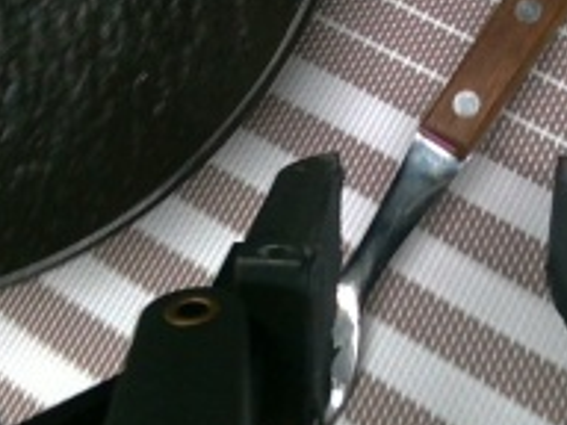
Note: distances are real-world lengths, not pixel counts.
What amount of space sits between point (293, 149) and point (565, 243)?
8.1cm

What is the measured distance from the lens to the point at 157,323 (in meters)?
0.071

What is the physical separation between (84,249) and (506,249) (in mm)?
93

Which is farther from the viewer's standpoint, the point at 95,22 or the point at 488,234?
the point at 95,22

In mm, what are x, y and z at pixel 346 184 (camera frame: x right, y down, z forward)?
(16, -7, 157)

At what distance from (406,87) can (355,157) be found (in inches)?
0.87

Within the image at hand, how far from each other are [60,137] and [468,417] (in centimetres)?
11.4

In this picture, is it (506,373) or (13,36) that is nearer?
(506,373)

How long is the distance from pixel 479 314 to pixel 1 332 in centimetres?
11.6

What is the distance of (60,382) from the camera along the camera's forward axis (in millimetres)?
167

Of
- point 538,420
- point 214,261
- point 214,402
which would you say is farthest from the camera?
point 214,261

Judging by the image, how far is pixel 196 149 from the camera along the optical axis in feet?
0.472

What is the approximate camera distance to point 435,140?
14.7 centimetres

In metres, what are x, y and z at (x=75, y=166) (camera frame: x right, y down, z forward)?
(-0.047, -0.011, 0.155)

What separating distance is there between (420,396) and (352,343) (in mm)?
19

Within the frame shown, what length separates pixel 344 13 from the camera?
0.165 meters

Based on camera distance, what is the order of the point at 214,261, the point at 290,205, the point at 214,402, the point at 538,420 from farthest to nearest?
the point at 214,261 → the point at 538,420 → the point at 290,205 → the point at 214,402

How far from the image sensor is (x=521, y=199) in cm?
14.7

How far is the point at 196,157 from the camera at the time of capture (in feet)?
0.470

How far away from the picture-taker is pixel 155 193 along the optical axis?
143mm

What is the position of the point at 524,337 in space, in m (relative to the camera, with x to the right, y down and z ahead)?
(0.055, 0.029, 0.142)

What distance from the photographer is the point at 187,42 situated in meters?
0.157

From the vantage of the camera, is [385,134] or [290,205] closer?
[290,205]
